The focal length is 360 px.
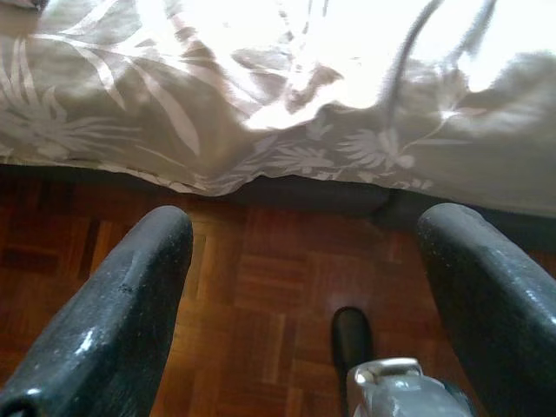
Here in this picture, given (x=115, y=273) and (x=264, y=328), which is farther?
(x=264, y=328)

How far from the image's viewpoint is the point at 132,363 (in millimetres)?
62

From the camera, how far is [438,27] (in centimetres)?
27.3

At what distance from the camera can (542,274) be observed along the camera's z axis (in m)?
0.066

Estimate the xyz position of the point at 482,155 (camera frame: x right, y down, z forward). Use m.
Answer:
(0.182, -0.048, 0.315)

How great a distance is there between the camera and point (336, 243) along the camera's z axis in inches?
27.94

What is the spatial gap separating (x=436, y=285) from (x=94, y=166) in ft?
1.545

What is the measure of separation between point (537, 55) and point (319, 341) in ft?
1.879

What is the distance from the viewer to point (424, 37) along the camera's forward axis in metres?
0.273

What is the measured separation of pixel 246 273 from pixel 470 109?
0.528 meters

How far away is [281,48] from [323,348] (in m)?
0.568

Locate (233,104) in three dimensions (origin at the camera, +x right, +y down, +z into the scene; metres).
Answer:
(-0.039, -0.089, 0.302)

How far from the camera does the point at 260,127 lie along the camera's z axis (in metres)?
0.305

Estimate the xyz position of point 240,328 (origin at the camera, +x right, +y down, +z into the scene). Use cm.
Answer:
(-7.7, 23.6, 69.9)

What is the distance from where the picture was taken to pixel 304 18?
0.288 meters

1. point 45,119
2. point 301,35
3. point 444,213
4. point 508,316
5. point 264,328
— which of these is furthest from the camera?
point 264,328

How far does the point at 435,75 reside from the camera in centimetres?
27.7

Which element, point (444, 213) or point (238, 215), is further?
point (238, 215)

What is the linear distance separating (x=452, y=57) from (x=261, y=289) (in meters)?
0.544

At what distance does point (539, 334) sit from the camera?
58 millimetres

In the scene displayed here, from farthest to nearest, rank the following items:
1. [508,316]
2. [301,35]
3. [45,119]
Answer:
[45,119] > [301,35] > [508,316]

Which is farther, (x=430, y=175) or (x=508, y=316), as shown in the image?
(x=430, y=175)

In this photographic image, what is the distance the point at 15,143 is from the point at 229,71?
0.295 metres
